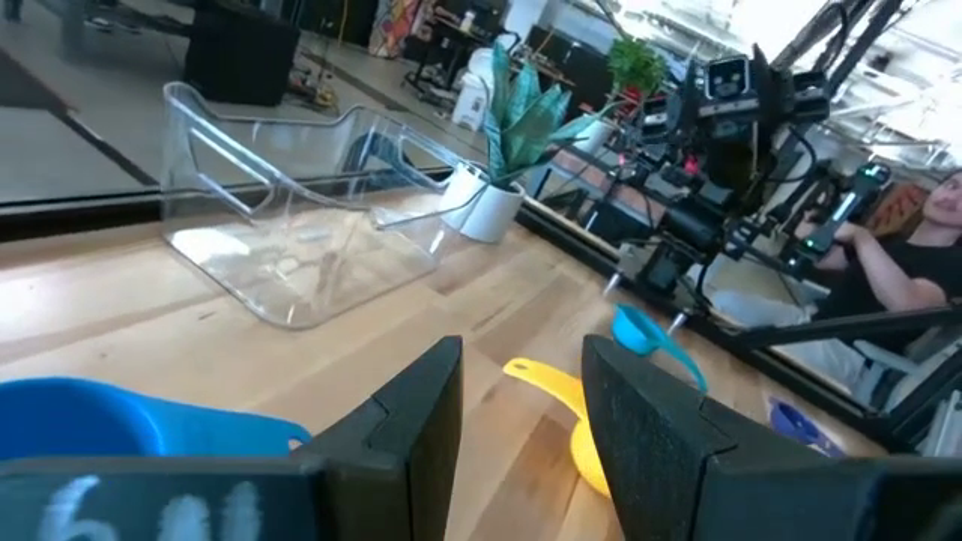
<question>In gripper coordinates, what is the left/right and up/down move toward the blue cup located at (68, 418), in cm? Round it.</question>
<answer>To line the gripper up with the blue cup located at (68, 418) in its own frame, it should move 17 cm left and 6 cm down.</answer>
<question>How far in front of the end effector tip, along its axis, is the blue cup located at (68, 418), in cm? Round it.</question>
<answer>6 cm in the pointing direction.</answer>
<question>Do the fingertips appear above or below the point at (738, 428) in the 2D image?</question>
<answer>In the 2D image, the fingertips are above the point at (738, 428).</answer>
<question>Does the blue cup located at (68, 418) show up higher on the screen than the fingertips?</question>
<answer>No.</answer>
